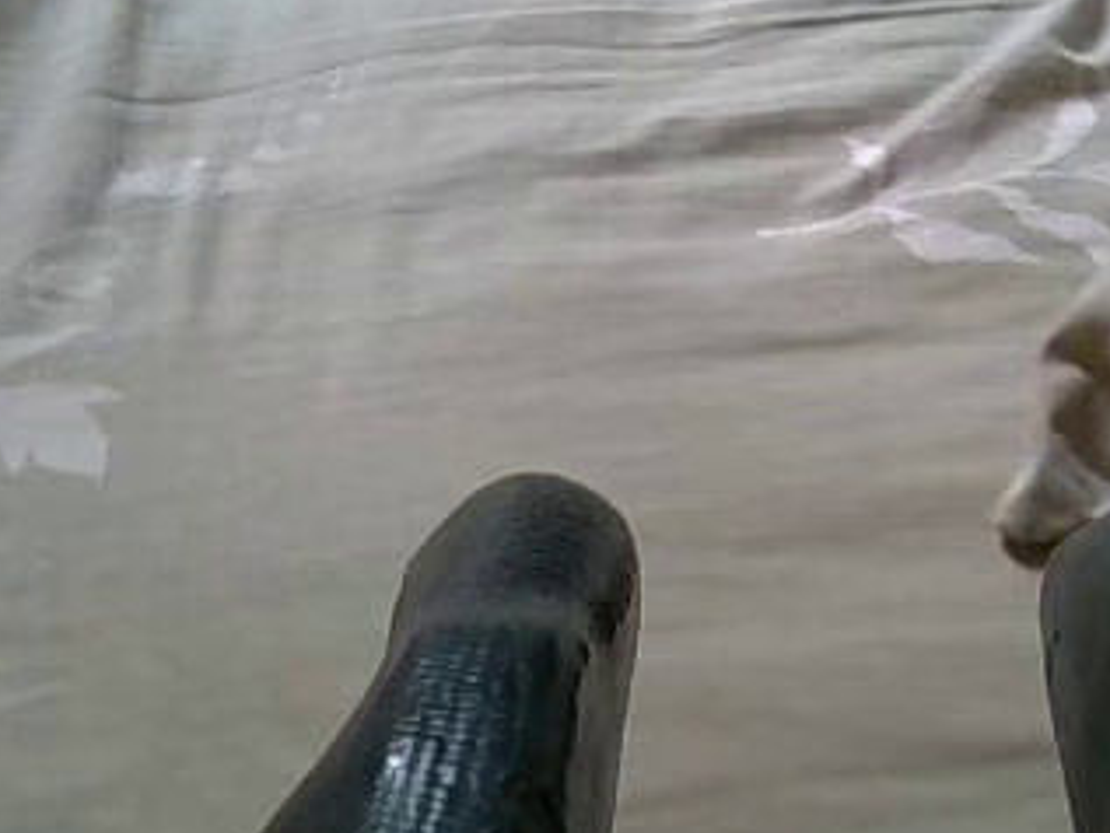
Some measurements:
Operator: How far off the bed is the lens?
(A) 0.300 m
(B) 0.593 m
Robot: A
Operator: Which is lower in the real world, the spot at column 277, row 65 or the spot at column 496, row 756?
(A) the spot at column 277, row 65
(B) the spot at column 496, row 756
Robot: A
